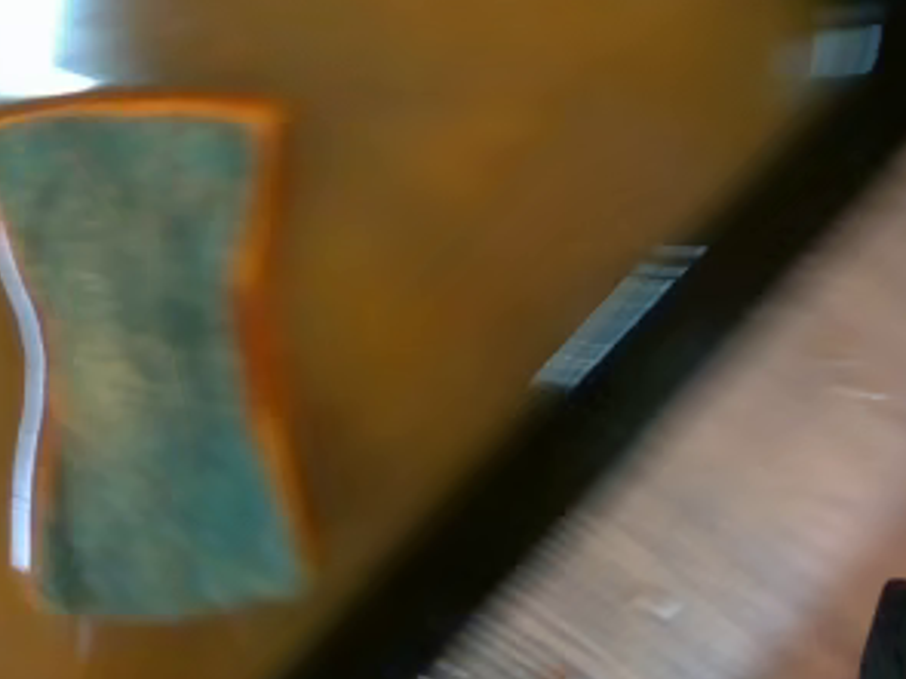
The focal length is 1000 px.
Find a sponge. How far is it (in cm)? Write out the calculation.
Pixel: (139, 357)
Opposite edges: (125, 97), (151, 619)
Size in pixels = sqrt((151 - 125)^2 + (619 - 97)^2) = 523 px
Real size: about 11.5 cm
Distance = focal length * real size / size in pixels = 1000 * 11.5 / 523 = 22.0 cm
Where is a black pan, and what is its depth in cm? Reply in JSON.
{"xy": [886, 23], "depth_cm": 23.8}
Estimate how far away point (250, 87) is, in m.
0.214
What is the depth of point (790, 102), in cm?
23.5
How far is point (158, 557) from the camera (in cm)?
22.1
